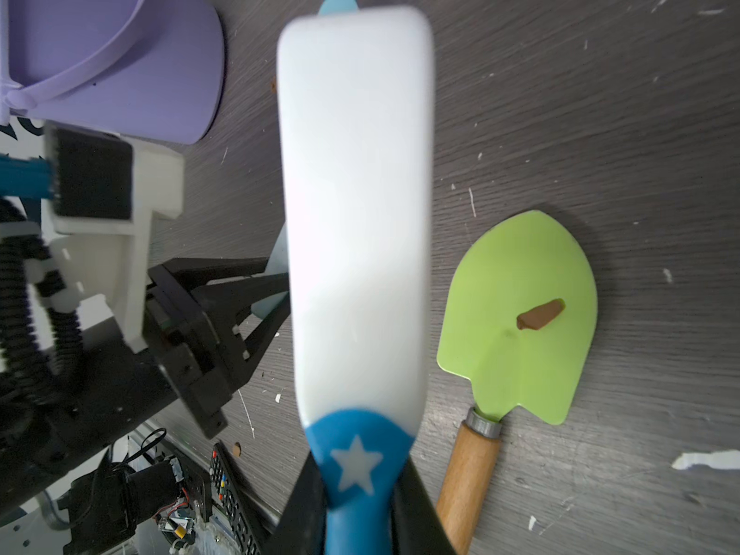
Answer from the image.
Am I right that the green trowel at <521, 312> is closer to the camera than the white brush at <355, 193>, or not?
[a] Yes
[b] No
[b] No
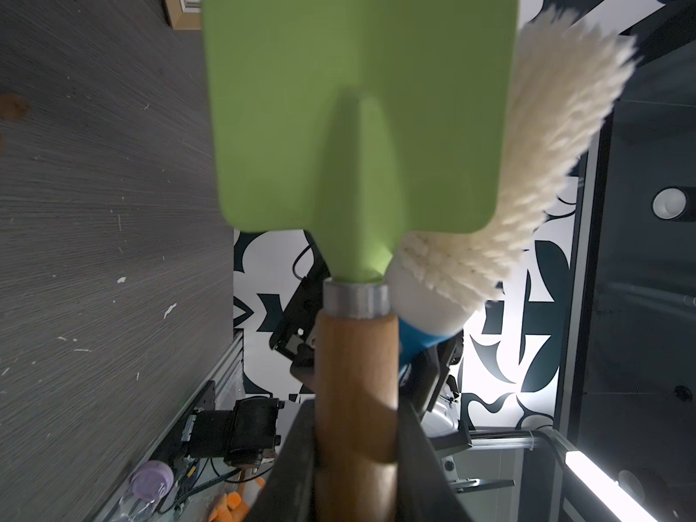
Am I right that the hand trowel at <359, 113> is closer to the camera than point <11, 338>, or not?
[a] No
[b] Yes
[b] Yes
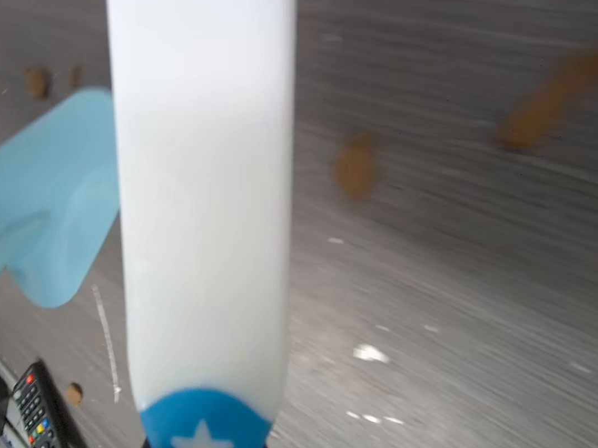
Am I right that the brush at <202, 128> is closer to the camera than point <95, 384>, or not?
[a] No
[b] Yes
[b] Yes
